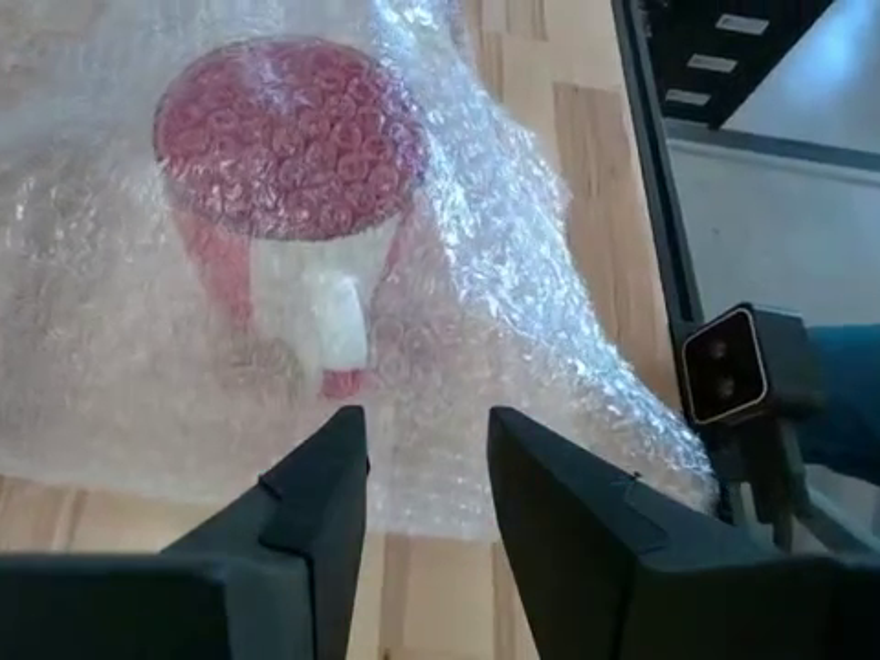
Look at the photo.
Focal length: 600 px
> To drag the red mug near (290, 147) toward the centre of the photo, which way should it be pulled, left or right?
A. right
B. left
A
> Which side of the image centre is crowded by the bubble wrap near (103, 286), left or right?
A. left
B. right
A
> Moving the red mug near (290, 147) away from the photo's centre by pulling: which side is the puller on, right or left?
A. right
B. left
B
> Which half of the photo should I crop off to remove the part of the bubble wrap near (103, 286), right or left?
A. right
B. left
B
